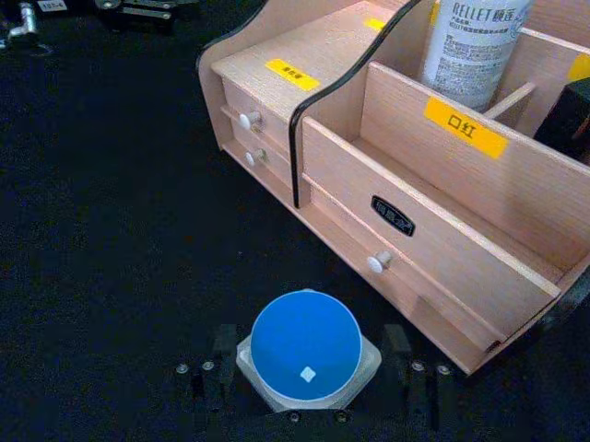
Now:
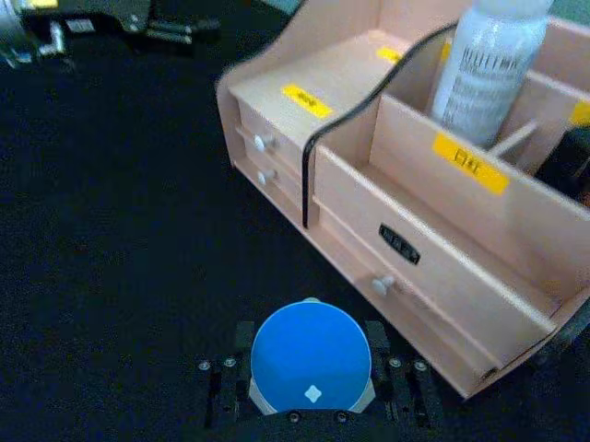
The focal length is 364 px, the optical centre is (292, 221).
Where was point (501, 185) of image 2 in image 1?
[499, 148]
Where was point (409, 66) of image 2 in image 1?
[397, 31]
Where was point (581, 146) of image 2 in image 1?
[582, 100]
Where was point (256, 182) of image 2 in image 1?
[245, 164]
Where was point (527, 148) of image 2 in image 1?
[525, 109]
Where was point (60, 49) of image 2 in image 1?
[31, 29]
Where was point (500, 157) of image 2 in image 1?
[496, 119]
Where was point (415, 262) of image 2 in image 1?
[410, 234]
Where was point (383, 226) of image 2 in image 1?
[375, 198]
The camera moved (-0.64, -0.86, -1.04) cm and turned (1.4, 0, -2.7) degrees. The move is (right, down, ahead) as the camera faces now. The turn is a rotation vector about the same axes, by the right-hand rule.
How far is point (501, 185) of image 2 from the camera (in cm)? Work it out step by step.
Same point in image 1: (499, 148)
Lens distortion: small
Corrected for the turn = (499, 148) rotated by (-1.4, 0, 2.7) degrees = (501, 167)
Disparity in y = 167 - 185 = -18 px
Pixels from centre = 167 - 221 = -54 px
Depth = (focal length · move down - pixels from centre · move ahead) / disparity = (364 · (-0.86) - (-54) · (-1.04)) / (-18) = (-313.04 - 56.16) / (-18) = -369.2 / (-18) = 20.5 cm
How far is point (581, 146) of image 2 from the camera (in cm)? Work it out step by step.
Same point in image 1: (582, 100)
Lens distortion: small
Corrected for the turn = (582, 100) rotated by (-1.4, 0, 2.7) degrees = (585, 123)
Disparity in y = 123 - 146 = -23 px
Pixels from centre = 123 - 221 = -98 px
Depth = (focal length · move down - pixels from centre · move ahead) / disparity = (364 · (-0.86) - (-98) · (-1.04)) / (-23) = (-313.04 - 101.92) / (-23) = -414.96 / (-23) = 18.0 cm
